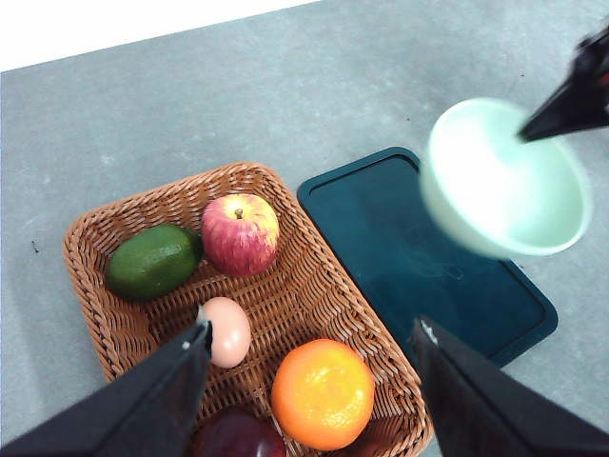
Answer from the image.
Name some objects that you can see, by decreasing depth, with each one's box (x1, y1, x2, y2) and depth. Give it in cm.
- dark blue tray: [298, 148, 558, 366]; 49.2 cm
- brown wicker basket: [64, 163, 432, 457]; 40.2 cm
- red apple: [202, 194, 279, 277]; 36.5 cm
- green avocado: [106, 224, 203, 300]; 36.2 cm
- pink egg: [203, 297, 251, 368]; 34.6 cm
- orange fruit: [271, 339, 374, 450]; 31.0 cm
- red apple: [189, 407, 286, 457]; 29.1 cm

